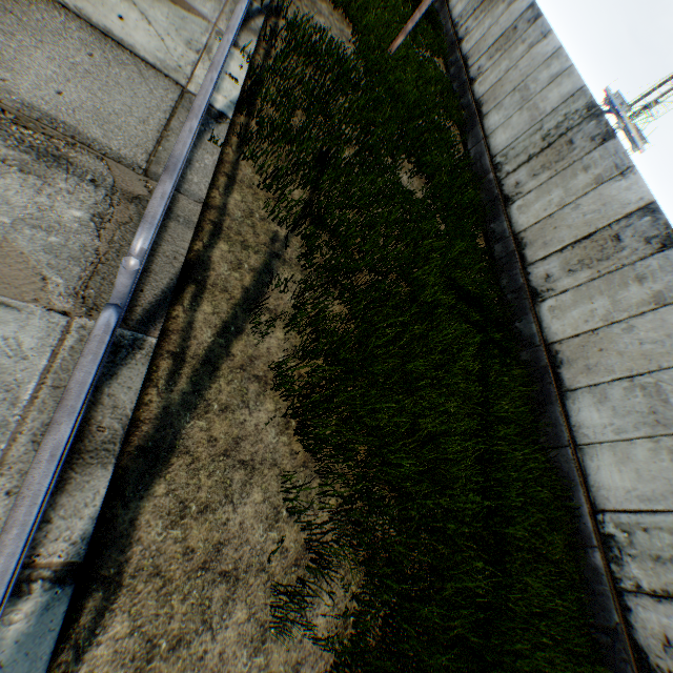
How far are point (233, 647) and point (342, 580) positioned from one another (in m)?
1.30

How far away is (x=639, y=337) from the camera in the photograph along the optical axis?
6.86 meters

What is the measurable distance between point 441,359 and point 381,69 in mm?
9173

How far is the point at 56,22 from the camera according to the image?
159 inches

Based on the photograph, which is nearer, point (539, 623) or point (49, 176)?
point (49, 176)

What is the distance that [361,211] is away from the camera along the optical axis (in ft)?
22.3

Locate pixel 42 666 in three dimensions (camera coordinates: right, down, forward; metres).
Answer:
(-1.95, 2.19, 2.23)

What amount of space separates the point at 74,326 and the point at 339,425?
308cm

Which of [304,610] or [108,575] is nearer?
[108,575]

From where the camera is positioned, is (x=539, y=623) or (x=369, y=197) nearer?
(x=539, y=623)

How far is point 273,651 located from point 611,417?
7260 mm

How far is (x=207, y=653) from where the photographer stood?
2.92 metres

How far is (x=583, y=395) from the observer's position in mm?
7328

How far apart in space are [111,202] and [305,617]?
4.87m

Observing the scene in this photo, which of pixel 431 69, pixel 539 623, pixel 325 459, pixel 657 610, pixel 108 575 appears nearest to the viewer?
pixel 108 575

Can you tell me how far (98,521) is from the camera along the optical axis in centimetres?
279

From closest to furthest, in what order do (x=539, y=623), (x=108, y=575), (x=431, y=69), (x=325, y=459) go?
(x=108, y=575), (x=325, y=459), (x=539, y=623), (x=431, y=69)

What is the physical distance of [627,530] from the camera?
6.10 meters

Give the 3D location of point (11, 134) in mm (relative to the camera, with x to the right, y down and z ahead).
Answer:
(-3185, -1981, 3293)

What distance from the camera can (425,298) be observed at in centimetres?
658

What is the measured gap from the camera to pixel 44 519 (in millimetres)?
2482

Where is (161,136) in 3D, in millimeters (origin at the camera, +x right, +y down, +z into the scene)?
(-2280, -2609, 4383)

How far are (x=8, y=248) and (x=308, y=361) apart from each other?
315 centimetres
